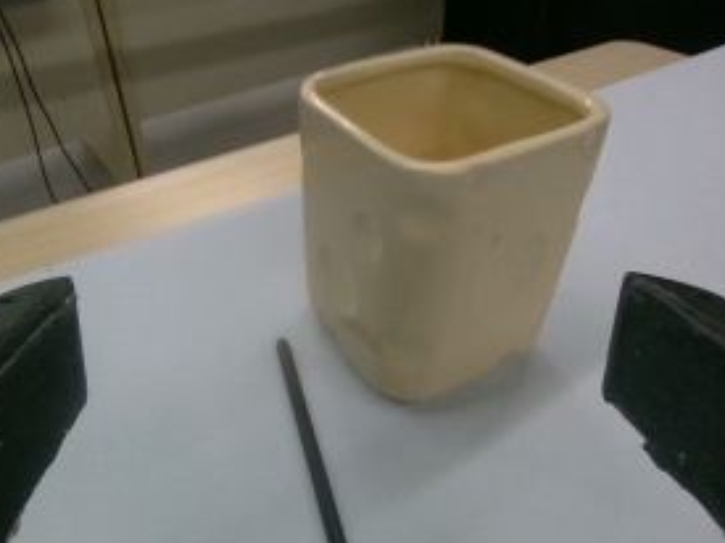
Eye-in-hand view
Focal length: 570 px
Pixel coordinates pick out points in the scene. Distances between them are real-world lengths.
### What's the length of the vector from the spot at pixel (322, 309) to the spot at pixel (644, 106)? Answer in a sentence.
A straight line from the spot at pixel (322, 309) to the spot at pixel (644, 106) would be 33.3 cm long.

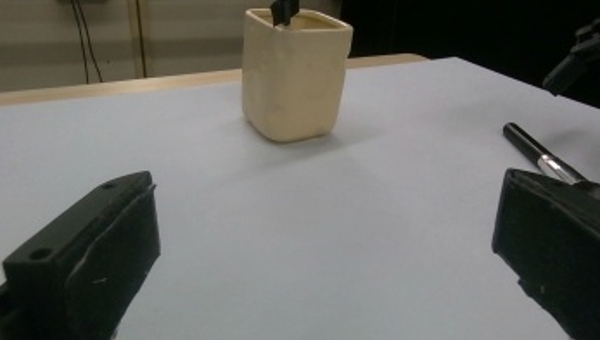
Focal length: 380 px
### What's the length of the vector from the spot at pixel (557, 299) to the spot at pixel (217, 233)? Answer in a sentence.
A straight line from the spot at pixel (557, 299) to the spot at pixel (217, 233) would be 20.3 cm long.

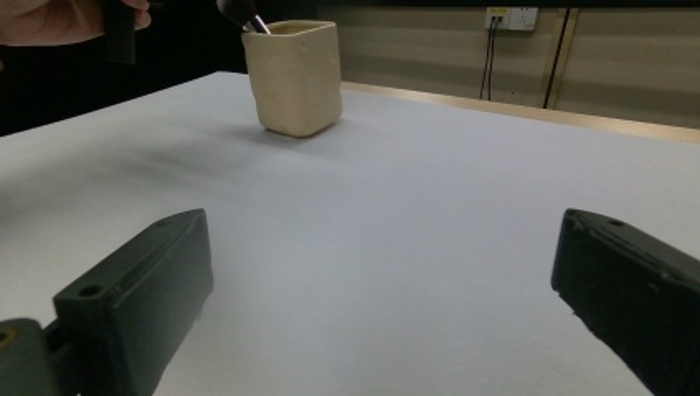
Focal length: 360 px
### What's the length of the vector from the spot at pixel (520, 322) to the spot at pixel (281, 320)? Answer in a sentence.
A straight line from the spot at pixel (520, 322) to the spot at pixel (281, 320) would be 12.6 cm long.

